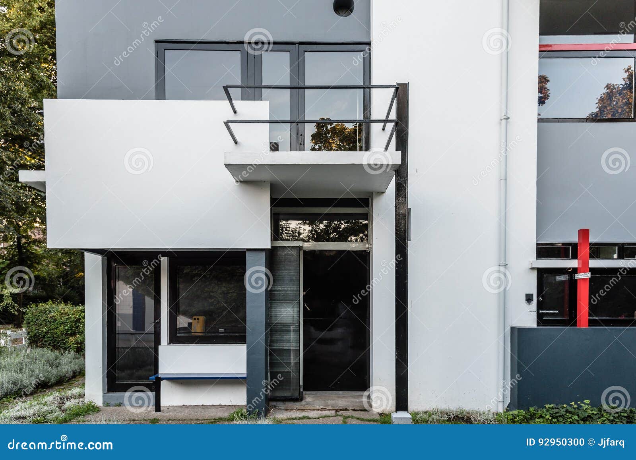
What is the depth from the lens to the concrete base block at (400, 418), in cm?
463.7
